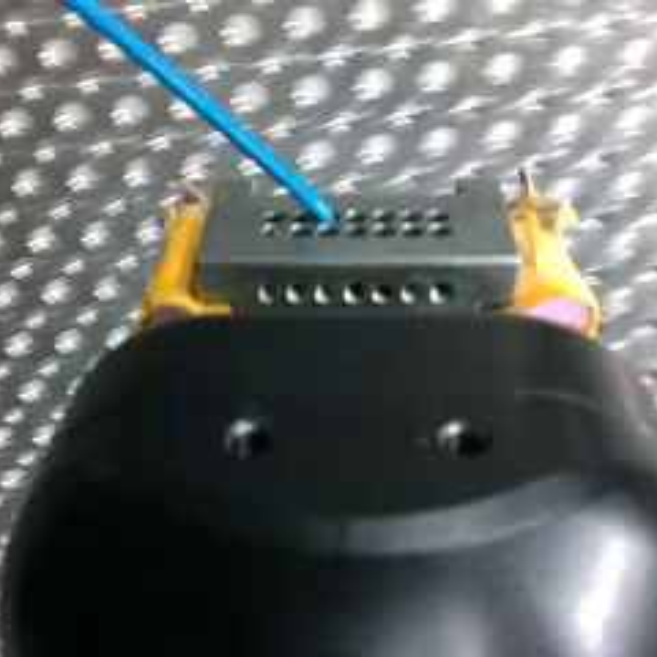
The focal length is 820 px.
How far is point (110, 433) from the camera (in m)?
0.08
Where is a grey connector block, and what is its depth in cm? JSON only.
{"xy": [414, 253], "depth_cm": 12.0}
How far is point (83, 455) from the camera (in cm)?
7.8
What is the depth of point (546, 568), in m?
0.07
